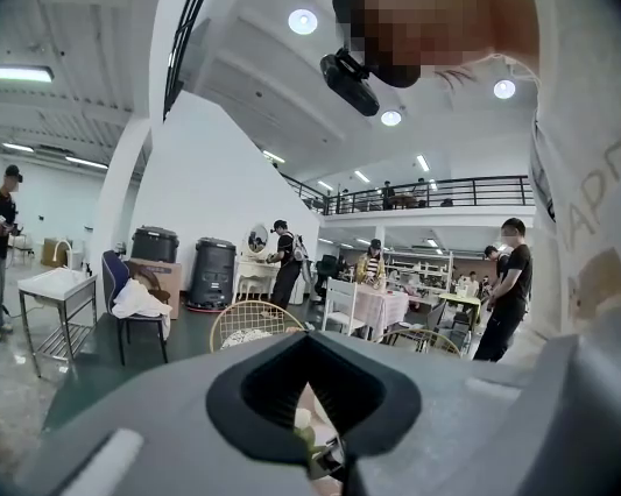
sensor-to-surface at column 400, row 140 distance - 5.05 meters.
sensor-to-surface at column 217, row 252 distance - 2.26 meters.
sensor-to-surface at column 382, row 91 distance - 3.97 meters.
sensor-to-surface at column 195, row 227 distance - 2.64 meters.
